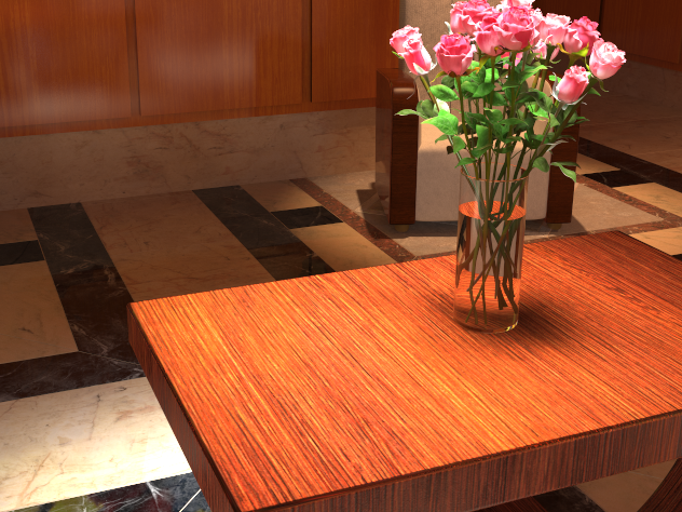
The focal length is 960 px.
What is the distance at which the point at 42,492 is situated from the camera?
7.13 feet

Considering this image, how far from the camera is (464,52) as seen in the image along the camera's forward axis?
1460 millimetres

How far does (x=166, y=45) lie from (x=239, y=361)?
2.72 metres

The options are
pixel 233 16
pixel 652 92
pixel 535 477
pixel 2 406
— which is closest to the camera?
pixel 535 477

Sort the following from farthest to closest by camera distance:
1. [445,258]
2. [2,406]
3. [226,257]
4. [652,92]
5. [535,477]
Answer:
[652,92]
[226,257]
[2,406]
[445,258]
[535,477]

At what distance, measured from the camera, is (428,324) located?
1.77 metres

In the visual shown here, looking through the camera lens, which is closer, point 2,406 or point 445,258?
point 445,258

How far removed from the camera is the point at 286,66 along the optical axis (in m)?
4.30

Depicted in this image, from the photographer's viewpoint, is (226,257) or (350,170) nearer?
(226,257)

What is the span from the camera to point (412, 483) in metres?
1.32

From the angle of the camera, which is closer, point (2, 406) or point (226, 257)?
point (2, 406)

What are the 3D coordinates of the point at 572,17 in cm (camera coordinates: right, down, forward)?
(167, -172, 687)

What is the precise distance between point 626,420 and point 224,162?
3145 millimetres

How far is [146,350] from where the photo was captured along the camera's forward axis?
1703 millimetres

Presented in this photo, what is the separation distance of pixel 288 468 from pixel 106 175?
308 cm

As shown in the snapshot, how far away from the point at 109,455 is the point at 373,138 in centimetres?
265

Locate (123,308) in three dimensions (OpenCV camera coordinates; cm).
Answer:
(-71, 17, 312)

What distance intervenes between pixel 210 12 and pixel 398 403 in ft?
9.70

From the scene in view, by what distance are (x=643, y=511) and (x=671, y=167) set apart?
129 inches

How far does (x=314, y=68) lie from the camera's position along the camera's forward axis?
4.36m

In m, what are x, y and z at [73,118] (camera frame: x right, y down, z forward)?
(-1.13, -0.58, 4.00)

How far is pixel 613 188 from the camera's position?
4.46 m

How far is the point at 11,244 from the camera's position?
3663mm
